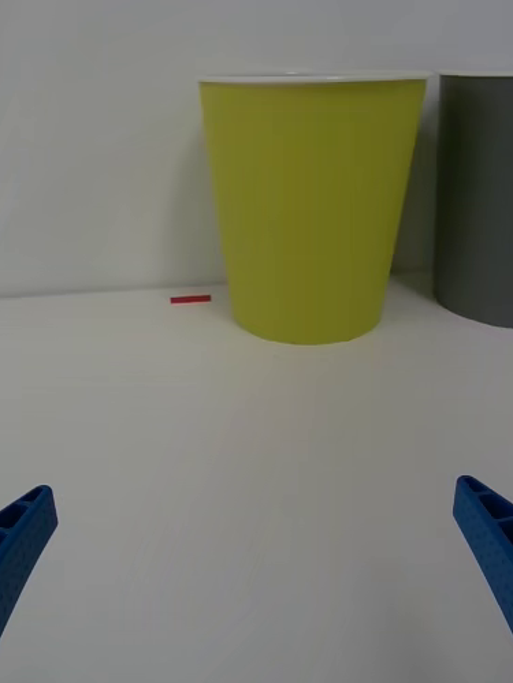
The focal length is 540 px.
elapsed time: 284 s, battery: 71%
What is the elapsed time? 284 s
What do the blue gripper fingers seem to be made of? Probably plastic or rubber
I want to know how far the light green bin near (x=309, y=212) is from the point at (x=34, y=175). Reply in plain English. I get 31.6 centimeters.
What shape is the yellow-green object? It is a round, cup-like shape that tapers toward the bottom.
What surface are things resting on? A plain white surface
